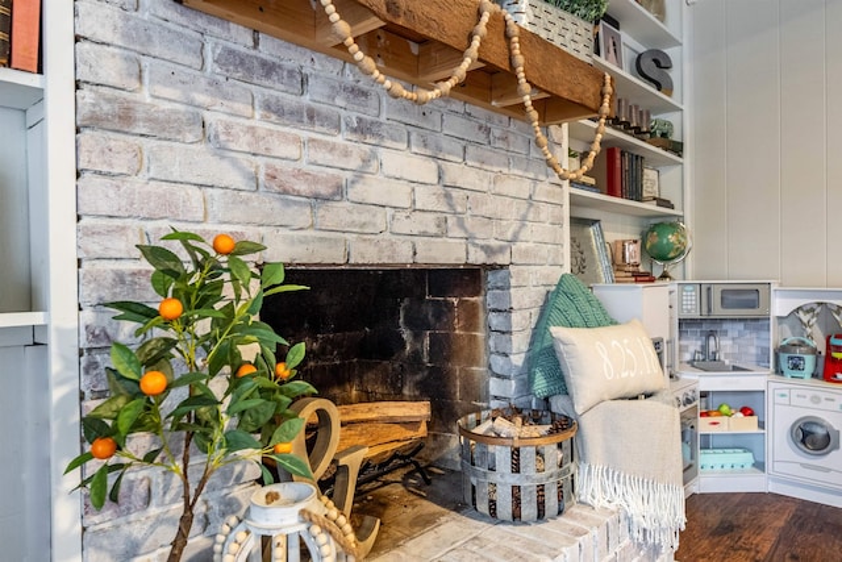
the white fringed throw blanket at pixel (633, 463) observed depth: 2.75 m
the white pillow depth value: 2.88 m
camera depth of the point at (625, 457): 2.76 m
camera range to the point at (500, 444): 2.61 m
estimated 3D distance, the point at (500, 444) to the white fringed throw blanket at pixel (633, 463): 0.52 m
